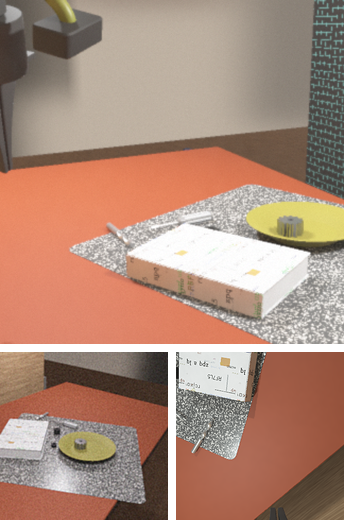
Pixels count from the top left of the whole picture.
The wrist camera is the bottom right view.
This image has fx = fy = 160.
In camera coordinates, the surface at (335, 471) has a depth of 568mm.
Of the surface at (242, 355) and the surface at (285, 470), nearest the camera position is the surface at (242, 355).
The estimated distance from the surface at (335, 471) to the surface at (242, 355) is 511mm.
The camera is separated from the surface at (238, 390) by 254mm.
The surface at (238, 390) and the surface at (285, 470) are 163mm apart.
